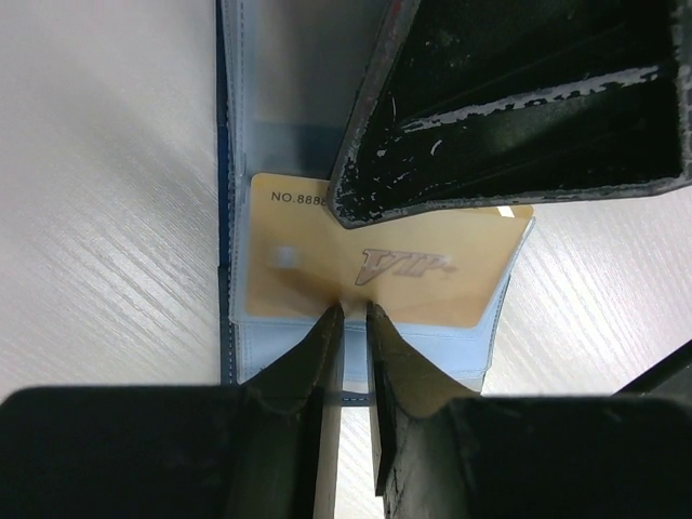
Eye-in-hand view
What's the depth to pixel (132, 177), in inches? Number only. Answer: 4.8
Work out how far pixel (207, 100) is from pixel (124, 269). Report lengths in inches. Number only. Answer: 2.3
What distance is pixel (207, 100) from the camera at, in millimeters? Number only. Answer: 117
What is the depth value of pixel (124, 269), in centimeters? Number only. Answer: 13.2
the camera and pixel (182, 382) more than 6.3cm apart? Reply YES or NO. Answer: YES
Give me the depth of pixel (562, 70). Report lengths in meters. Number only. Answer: 0.074
